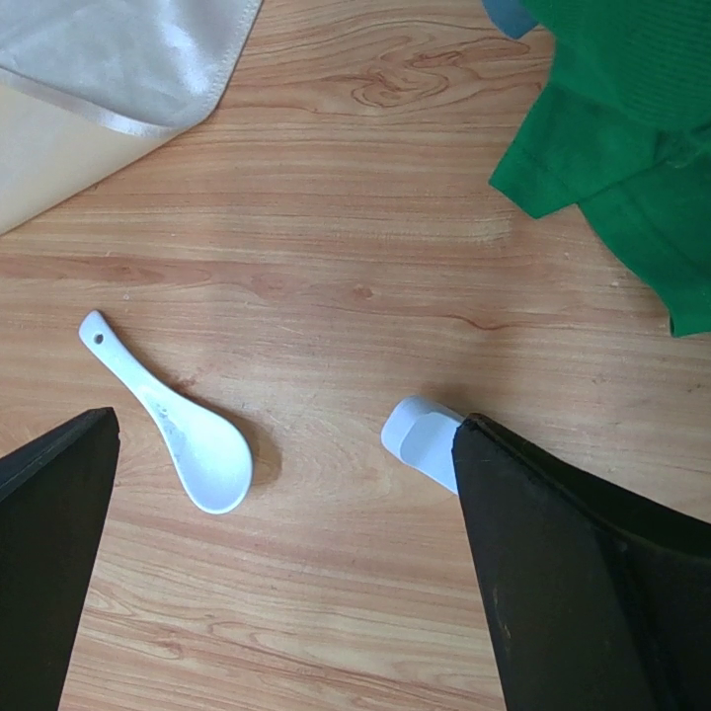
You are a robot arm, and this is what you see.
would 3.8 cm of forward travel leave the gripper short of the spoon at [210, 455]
Yes.
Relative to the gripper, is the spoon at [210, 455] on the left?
Yes.
